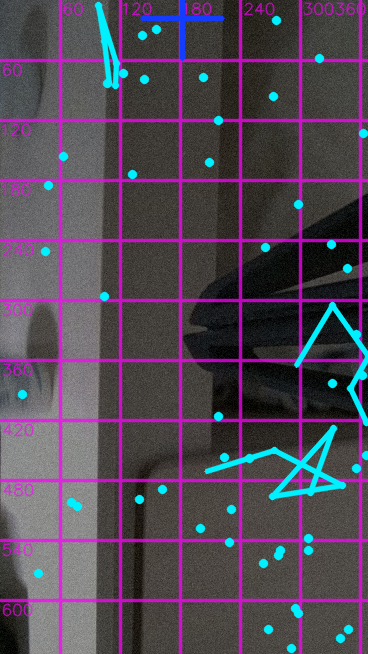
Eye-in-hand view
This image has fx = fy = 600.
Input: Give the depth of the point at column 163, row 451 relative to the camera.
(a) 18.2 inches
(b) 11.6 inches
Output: (a) 18.2 inches
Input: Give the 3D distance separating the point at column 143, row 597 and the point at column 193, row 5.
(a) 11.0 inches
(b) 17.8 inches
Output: (b) 17.8 inches
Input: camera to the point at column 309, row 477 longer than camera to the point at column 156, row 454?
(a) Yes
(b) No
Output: (a) Yes
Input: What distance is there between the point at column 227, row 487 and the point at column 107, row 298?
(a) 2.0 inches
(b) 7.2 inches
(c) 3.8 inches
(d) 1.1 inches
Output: (b) 7.2 inches
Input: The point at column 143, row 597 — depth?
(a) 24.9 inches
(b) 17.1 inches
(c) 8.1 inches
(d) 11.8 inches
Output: (b) 17.1 inches
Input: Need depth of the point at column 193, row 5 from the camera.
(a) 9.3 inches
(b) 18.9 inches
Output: (b) 18.9 inches
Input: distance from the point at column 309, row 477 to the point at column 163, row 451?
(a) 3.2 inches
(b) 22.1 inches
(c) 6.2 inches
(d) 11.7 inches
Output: (c) 6.2 inches
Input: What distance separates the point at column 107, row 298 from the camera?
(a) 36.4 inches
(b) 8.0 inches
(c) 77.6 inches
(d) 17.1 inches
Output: (d) 17.1 inches
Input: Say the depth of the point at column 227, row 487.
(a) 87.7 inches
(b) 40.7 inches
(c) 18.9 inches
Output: (c) 18.9 inches
